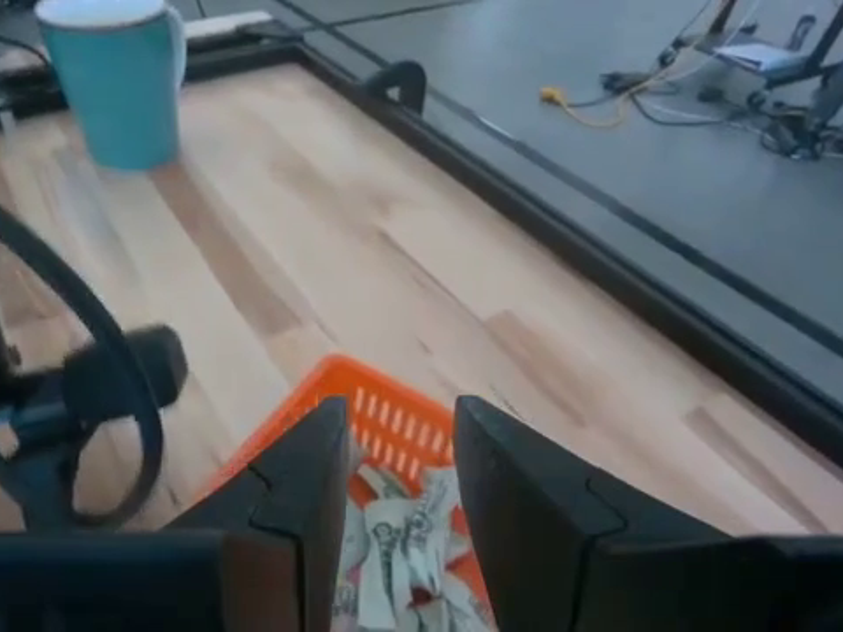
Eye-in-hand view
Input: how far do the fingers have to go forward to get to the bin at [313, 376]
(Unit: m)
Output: 0.140 metres more.
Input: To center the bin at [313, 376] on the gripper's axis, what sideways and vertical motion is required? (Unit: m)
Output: Move 0.027 metres to the left and 0.061 metres down.
